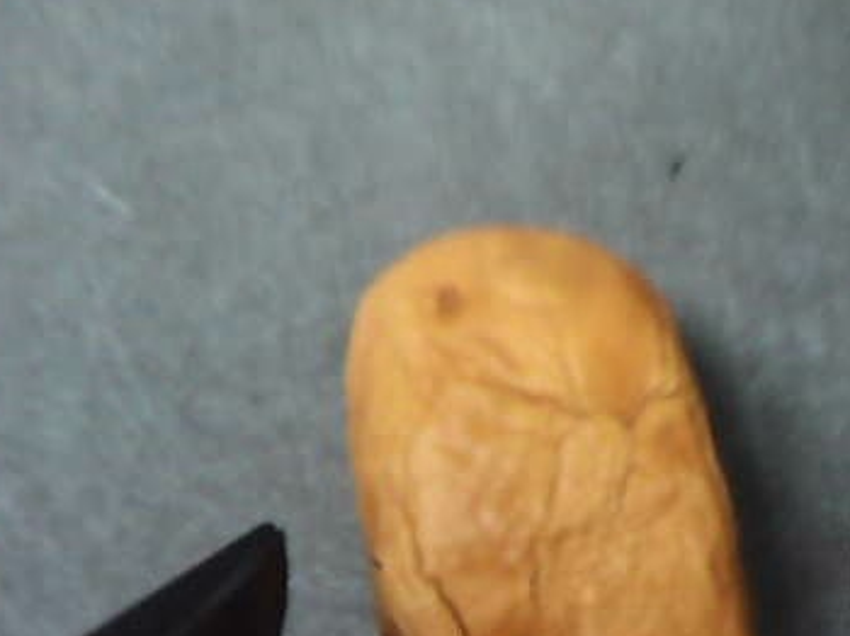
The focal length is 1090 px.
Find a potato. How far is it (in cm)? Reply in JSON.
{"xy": [554, 554], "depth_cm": 12.8}
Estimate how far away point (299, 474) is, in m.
0.178
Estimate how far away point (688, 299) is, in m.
0.188
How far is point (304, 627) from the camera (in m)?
0.170
